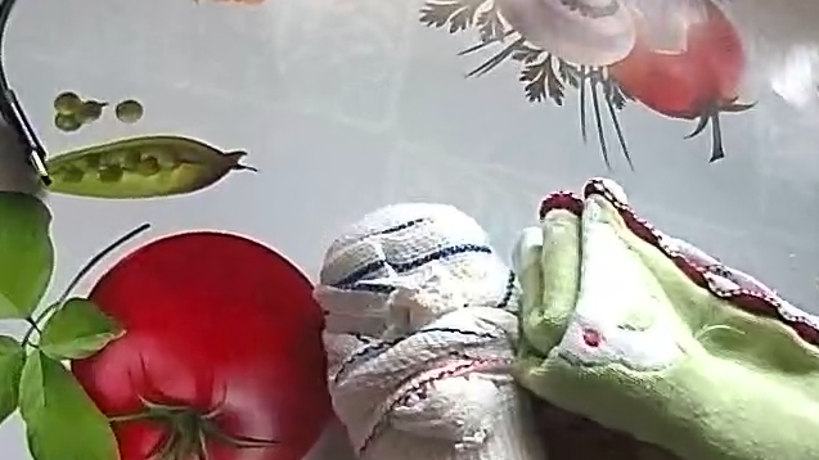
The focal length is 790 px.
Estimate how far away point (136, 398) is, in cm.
18.8
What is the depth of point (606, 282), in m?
0.171
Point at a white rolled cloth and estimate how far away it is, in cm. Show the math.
Position in the image: (433, 380)
Edges: (333, 394), (516, 363)
Size in the image = √((516 − 333)² + (394 − 363)²) = 186 px
Real size ≈ 4.1 cm
Depth = focal length × real size ÷ size in the image = 790 × 4.1 ÷ 186 = 17.4 cm
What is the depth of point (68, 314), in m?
0.188
